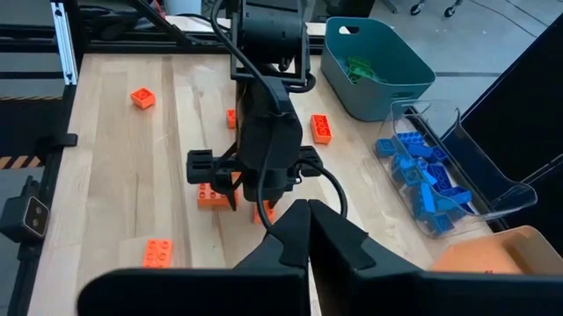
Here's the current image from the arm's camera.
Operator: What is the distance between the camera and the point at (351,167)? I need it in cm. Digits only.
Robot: 56.6
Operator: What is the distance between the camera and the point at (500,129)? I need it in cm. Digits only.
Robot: 144.4
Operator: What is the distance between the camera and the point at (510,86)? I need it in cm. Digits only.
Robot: 139.6
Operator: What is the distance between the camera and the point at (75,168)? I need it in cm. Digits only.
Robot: 45.3
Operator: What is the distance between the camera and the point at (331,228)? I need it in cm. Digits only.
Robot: 7.9
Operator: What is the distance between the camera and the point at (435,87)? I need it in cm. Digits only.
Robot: 244.7
